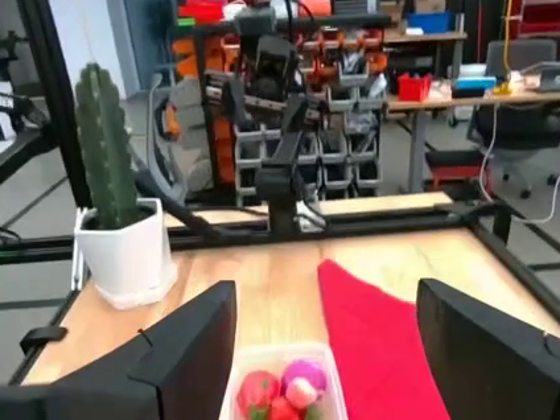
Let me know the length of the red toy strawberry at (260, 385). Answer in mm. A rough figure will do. 57 mm
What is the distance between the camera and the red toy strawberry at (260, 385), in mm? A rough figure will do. 462 mm
